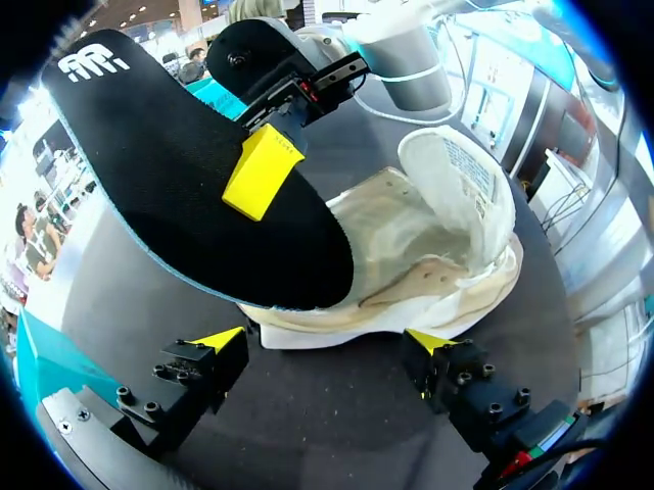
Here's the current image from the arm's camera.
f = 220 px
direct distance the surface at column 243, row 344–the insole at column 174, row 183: 0.082 metres
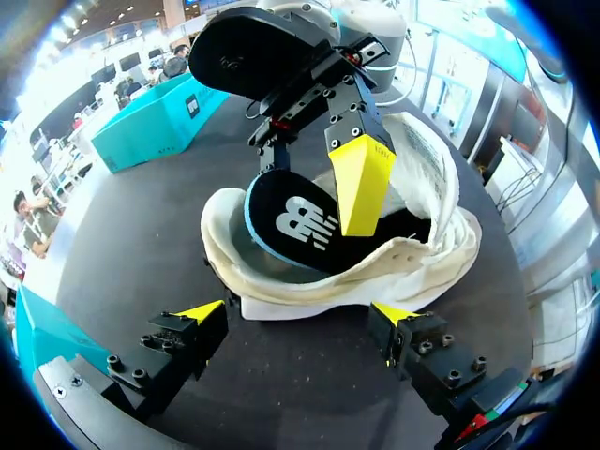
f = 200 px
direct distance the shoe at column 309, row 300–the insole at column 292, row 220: 0.051 metres
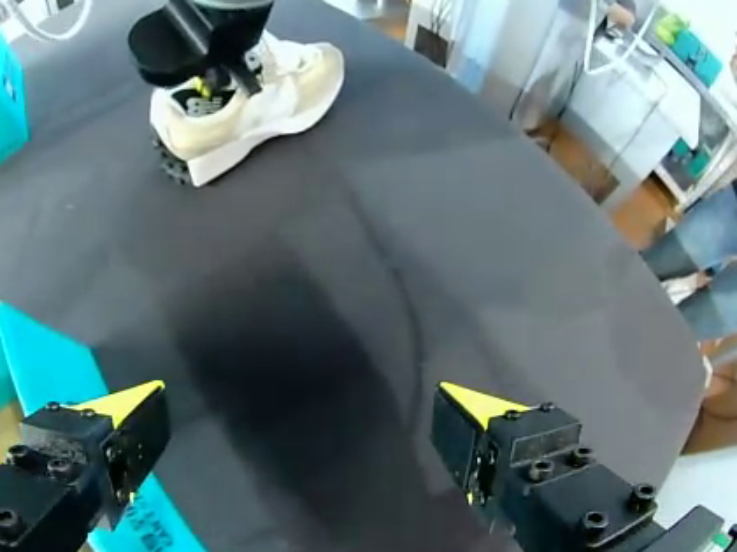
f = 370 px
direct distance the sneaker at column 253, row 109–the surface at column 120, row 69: 0.374 metres
